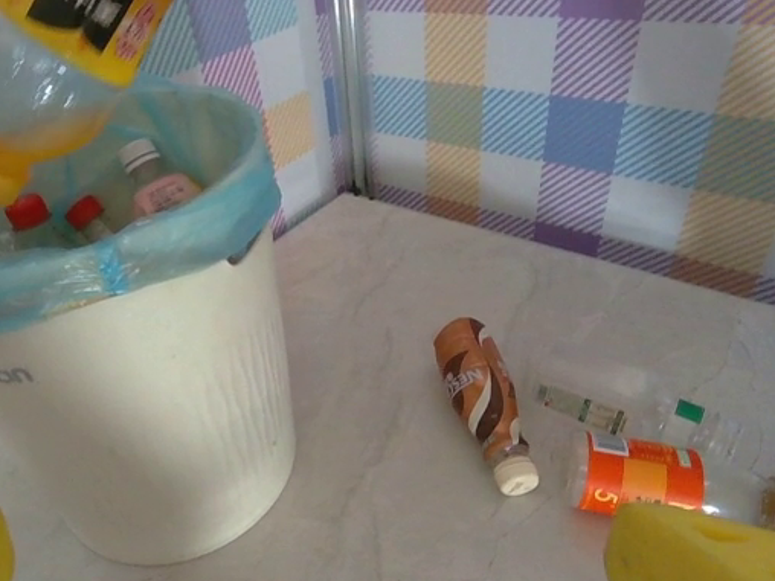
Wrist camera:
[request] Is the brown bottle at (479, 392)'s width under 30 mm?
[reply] No.
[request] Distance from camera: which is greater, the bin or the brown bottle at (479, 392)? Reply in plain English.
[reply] Depth comparison of the bin and the brown bottle at (479, 392): the farther is the brown bottle.
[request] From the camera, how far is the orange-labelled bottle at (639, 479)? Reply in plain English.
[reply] In camera coordinates, the orange-labelled bottle at (639, 479) has a depth of 418 mm.
